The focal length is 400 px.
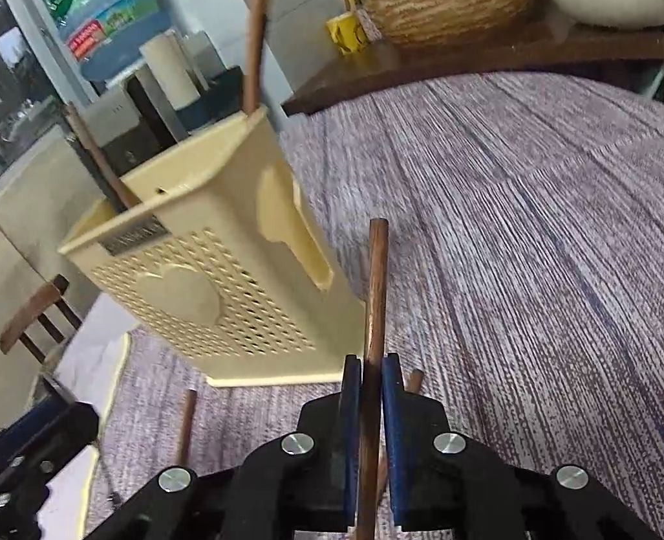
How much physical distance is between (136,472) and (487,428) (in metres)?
0.263

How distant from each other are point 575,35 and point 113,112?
3.036 feet

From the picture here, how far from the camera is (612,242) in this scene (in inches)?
8.30

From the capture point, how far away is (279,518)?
0.191 feet

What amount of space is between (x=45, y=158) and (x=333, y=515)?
1141 millimetres

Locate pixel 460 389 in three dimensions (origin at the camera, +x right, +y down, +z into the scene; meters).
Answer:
(0.069, 0.065, 0.202)

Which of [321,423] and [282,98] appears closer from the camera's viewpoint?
[321,423]

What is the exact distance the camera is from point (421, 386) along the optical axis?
21.5 centimetres

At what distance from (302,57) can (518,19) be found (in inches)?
20.80

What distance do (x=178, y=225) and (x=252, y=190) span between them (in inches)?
1.44

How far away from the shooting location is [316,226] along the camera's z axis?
8.92 inches

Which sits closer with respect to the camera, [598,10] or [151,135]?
[598,10]

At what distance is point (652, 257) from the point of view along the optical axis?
18.9cm

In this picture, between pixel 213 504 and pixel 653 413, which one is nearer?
pixel 213 504

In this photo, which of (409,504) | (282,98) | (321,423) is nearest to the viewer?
(409,504)

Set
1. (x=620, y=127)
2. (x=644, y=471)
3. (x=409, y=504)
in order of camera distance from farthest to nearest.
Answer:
(x=620, y=127), (x=644, y=471), (x=409, y=504)

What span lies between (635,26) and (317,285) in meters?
0.643

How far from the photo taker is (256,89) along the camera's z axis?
0.176m

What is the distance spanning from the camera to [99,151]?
0.773 feet

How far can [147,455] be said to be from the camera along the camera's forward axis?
0.884 ft

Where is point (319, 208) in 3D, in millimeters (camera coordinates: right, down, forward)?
(-13, -62, 400)

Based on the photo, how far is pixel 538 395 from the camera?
177 millimetres

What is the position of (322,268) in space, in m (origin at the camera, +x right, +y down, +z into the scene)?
(-0.005, -0.001, 0.227)
